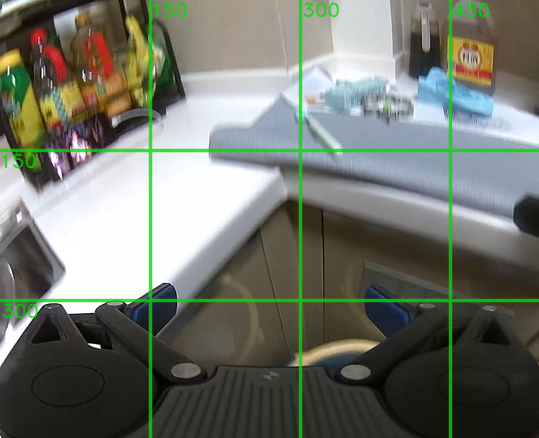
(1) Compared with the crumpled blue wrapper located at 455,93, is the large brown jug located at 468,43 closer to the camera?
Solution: No
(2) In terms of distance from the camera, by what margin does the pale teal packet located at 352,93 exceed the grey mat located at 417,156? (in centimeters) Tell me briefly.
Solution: Around 13.1 cm deeper.
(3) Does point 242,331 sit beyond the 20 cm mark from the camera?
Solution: Yes
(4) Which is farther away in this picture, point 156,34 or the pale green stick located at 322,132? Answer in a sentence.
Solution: I think point 156,34.
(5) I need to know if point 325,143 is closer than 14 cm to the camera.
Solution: No
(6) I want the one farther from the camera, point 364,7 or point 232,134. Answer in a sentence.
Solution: Point 364,7, it's more distant.
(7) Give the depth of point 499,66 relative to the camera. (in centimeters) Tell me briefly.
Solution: Around 48.7 cm.
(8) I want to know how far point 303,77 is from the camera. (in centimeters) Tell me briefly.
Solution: Looks like 50.9 cm.
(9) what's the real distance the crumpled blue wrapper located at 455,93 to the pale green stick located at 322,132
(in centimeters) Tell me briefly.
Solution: About 27.6 cm, straight-line.
